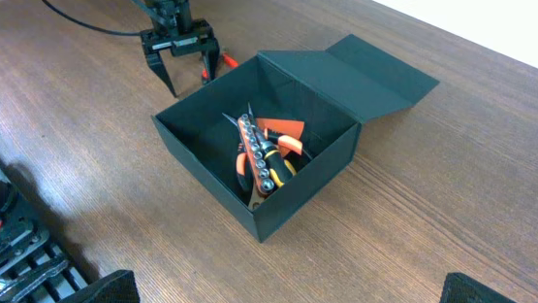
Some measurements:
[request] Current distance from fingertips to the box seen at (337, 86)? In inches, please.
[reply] That's about 16.1 inches.
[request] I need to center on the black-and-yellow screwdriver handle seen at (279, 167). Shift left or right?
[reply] It's left for the black-and-yellow screwdriver handle seen at (279, 167).
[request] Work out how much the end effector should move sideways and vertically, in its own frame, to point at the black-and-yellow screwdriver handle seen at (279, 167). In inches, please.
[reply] The alignment correction needed for the black-and-yellow screwdriver handle seen at (279, 167) in the gripper's own frame is 0.6 inches left and 3.6 inches down.
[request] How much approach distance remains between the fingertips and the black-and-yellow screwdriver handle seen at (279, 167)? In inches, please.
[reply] Something like 11.7 inches.
